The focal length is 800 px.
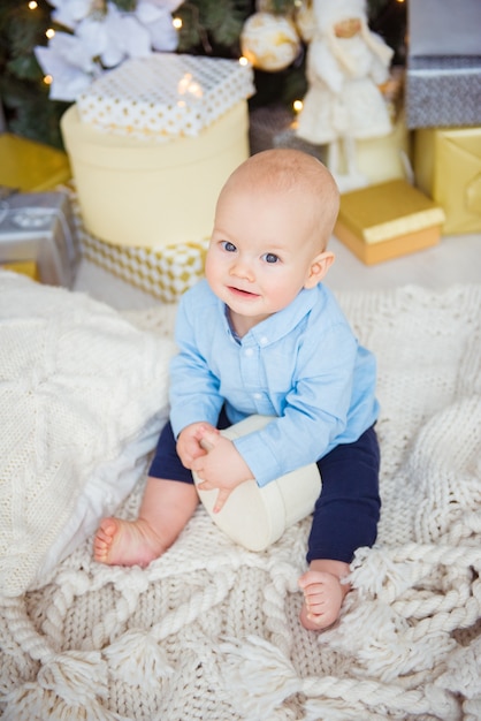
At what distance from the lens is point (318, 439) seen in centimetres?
98

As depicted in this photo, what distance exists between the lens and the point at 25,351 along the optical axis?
1034 mm

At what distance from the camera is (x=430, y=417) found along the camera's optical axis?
1.18 m

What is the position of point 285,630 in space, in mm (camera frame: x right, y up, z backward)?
(51, -305, -903)

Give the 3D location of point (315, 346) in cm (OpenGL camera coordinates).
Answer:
(9, 2, -98)

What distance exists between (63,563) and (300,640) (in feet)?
1.02

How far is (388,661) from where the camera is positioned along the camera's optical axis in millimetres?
843

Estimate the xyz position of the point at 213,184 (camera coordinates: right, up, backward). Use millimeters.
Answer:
(-53, 341, -1555)

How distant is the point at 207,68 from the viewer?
160cm

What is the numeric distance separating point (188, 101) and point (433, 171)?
57 centimetres

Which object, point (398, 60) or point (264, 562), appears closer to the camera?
point (264, 562)

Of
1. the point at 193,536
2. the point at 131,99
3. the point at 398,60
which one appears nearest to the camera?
the point at 193,536

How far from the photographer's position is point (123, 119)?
1515 millimetres

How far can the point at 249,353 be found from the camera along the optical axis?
1.00 m

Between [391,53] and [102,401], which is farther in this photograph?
[391,53]

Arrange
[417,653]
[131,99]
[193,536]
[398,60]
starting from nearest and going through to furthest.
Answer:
1. [417,653]
2. [193,536]
3. [131,99]
4. [398,60]

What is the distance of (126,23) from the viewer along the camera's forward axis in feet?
5.33

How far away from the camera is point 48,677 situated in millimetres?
825

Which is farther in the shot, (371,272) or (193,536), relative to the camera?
(371,272)

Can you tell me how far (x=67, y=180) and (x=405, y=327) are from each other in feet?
3.04

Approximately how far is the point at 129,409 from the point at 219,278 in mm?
248

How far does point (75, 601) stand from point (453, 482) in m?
0.49

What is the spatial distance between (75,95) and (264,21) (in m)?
0.42
